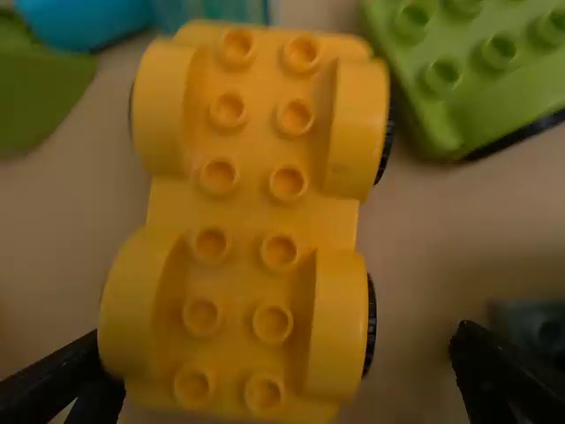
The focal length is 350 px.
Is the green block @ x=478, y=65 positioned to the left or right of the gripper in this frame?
right
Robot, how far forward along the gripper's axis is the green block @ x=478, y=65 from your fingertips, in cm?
~2.7 centimeters
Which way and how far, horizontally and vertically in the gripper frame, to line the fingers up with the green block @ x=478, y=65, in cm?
4.9 centimeters to the right / 6.8 centimeters up
